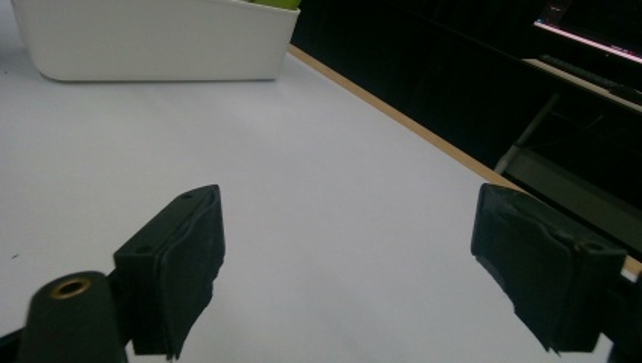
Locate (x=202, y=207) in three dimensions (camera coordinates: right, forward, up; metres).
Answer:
(-0.029, 0.081, -0.007)

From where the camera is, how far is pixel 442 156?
432 millimetres

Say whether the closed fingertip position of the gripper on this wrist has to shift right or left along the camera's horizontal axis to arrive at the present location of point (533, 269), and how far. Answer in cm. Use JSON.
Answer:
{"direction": "right", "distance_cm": 4.0}

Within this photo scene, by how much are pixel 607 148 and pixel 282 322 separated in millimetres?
1845

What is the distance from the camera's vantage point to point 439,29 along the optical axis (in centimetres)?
111.8

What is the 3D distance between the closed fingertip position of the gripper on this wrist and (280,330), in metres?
0.10

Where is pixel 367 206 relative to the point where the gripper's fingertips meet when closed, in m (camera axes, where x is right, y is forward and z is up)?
(0.033, 0.181, -0.016)

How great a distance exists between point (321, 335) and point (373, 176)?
7.36 inches

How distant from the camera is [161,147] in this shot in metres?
0.27

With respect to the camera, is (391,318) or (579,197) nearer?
(391,318)

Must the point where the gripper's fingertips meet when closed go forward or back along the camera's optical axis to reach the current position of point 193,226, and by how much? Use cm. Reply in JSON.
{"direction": "back", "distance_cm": 3.9}

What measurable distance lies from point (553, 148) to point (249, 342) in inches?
71.19

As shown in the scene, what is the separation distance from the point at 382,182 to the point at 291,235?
0.439 ft

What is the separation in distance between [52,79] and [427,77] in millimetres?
1519

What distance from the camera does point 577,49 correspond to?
1.32 metres

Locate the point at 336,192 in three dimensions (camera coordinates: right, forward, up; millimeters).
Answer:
(15, 294, -10)

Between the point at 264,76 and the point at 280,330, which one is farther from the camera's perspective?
the point at 264,76

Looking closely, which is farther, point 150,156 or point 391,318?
point 150,156

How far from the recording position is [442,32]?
111.4cm

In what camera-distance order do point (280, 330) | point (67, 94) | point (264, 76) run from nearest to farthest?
point (280, 330), point (67, 94), point (264, 76)

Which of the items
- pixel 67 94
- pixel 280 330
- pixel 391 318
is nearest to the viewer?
pixel 280 330

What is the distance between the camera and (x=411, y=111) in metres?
1.66

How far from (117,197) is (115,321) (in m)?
0.19

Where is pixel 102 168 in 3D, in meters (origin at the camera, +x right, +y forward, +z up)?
(-0.153, 0.229, 0.009)

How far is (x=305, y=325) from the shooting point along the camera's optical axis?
0.603ft

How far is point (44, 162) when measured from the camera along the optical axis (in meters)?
0.22

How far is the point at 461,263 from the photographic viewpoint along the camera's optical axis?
0.884 feet
